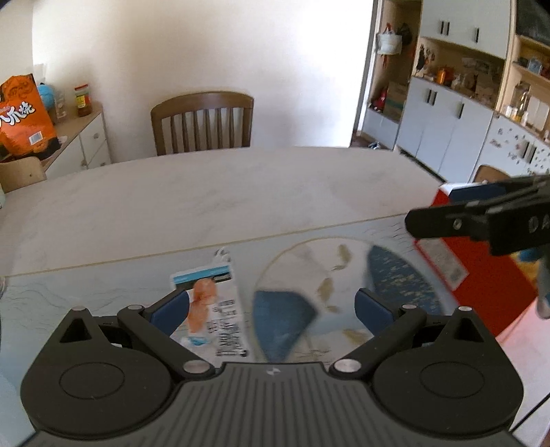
I want to know how far the table mat at [102, 285] is from the camera.
(a) 50.3 centimeters (b) 26.2 centimeters

b

What's the camera depth reading for the flat snack packet at [206, 303]?
(a) 24.4 centimeters (b) 42.4 centimeters

a

The spot at [63, 200] is how far from the camera?
(a) 38.3 centimeters (b) 64.3 centimeters

a

The spot at [114, 280] and the spot at [319, 101]: which is further from the camera?
(a) the spot at [114, 280] (b) the spot at [319, 101]

b

So how far away from us is the spot at [110, 71] in this picture?
(a) 346.7 centimeters (b) 739.2 centimeters (c) 162.6 centimeters (d) 76.2 centimeters

d

What's the camera depth reading for the spot at [83, 284]?
(a) 5.3 centimeters (b) 25.7 centimeters (c) 11.7 centimeters (d) 56.6 centimeters

b

